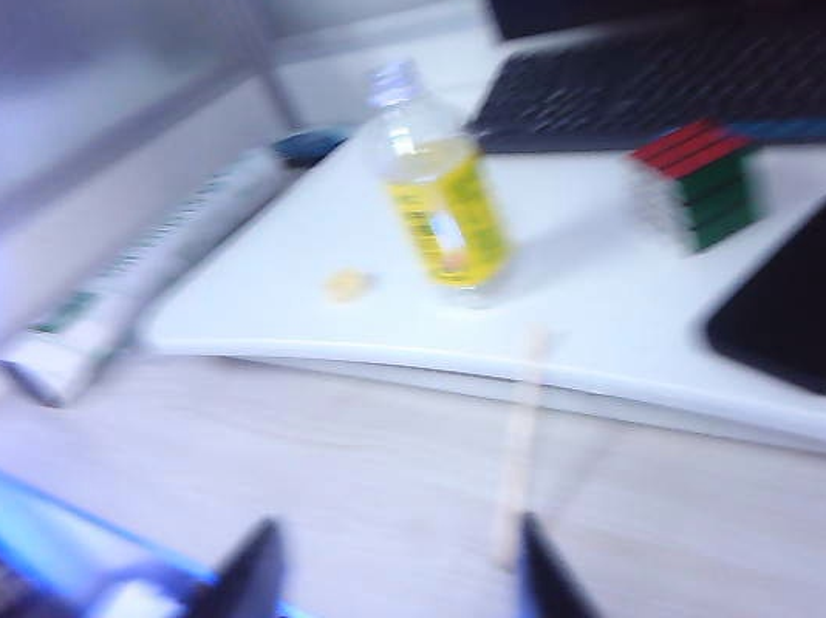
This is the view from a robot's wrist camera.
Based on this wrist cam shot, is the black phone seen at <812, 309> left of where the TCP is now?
No.
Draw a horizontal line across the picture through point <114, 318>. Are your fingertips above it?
No.
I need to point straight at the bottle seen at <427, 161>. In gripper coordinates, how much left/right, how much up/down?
In the gripper's own frame, pointing the fingers straight at the bottle seen at <427, 161> calls for a shift of 2.4 cm left and 10.2 cm down.
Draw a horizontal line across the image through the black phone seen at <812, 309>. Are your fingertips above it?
No.
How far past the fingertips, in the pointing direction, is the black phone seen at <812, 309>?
Roughly 23.9 cm ahead of the tips.
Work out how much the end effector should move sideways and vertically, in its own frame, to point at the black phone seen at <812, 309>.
It's 18.3 cm right and 14.1 cm down in the gripper's frame.
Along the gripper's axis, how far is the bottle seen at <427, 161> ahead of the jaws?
Looks like 33.7 cm.
